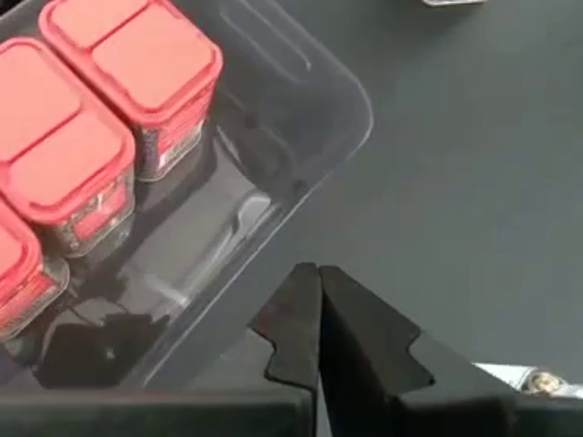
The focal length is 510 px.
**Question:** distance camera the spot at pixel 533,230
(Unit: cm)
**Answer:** The spot at pixel 533,230 sits about 33.6 centimetres away.

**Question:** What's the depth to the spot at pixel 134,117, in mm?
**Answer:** That's 194 millimetres.

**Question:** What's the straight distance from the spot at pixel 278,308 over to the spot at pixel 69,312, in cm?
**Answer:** Close to 19.4 centimetres.

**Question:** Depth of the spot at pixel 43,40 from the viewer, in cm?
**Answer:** The depth is 19.3 centimetres.

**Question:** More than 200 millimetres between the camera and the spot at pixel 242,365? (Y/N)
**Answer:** N

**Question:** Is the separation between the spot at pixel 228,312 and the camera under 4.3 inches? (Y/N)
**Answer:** N

